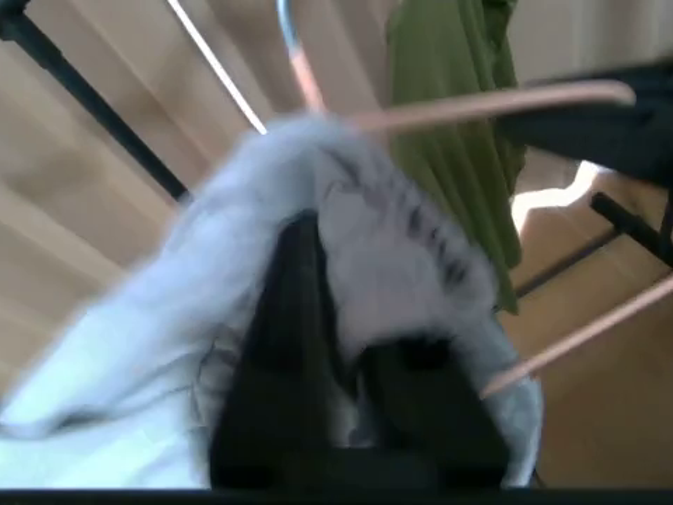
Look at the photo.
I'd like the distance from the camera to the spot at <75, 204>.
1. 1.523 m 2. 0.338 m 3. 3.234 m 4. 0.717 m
4. 0.717 m
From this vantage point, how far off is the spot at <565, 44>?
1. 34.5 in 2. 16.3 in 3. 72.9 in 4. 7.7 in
1. 34.5 in
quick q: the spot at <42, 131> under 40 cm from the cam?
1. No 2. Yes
1. No
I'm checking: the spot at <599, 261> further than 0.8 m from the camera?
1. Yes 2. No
1. Yes
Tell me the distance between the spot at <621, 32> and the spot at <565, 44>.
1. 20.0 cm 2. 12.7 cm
2. 12.7 cm
